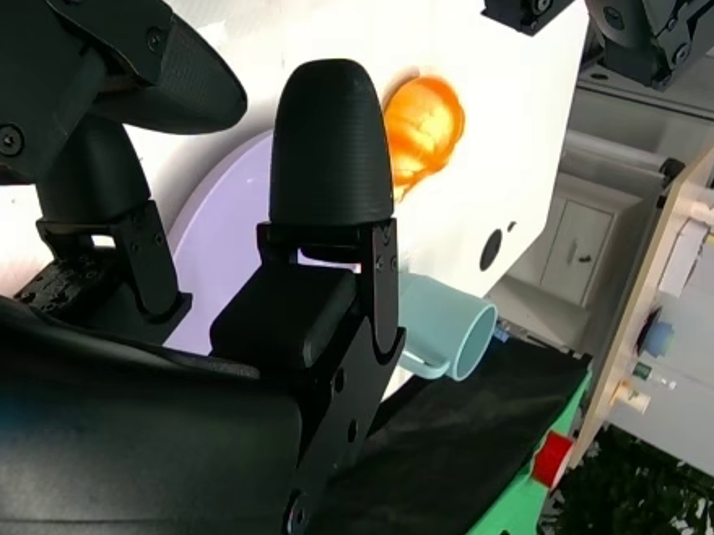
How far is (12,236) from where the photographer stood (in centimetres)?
27.0

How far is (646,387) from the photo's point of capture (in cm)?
254.8

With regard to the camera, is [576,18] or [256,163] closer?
[256,163]

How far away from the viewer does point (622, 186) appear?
2314 mm

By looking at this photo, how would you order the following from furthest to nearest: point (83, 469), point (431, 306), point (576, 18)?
point (576, 18), point (431, 306), point (83, 469)

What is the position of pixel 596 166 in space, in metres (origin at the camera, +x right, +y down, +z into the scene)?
(0.860, -0.365, 2.358)

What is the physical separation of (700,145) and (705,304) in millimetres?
560

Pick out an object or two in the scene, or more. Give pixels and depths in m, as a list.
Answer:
- plate (218, 239): 0.377 m
- pumpkin plush (426, 130): 0.481 m

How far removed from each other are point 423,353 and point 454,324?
0.04 metres

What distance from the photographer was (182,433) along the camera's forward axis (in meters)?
0.07

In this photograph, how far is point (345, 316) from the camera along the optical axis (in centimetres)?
12.1

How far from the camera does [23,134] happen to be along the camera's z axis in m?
0.07

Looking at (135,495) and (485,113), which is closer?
(135,495)

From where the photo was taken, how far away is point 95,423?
63 millimetres

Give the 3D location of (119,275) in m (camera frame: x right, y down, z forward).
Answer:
(-0.046, 0.002, 0.122)

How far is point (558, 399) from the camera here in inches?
46.71

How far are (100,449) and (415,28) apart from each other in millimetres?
468

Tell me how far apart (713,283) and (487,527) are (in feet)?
5.38
